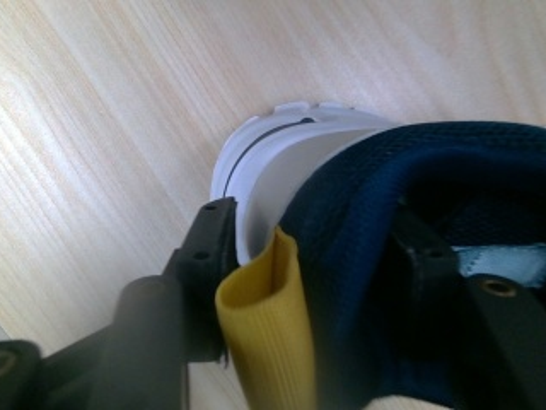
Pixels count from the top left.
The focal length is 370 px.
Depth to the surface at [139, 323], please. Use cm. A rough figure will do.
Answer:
6 cm
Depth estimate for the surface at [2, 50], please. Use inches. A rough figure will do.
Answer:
6 in
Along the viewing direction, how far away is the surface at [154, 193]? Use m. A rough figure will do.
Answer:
0.16 m
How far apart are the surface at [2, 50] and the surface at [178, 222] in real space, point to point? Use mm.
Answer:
104 mm
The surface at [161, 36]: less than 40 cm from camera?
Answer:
Yes
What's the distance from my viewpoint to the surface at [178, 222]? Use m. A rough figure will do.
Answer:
0.17 m
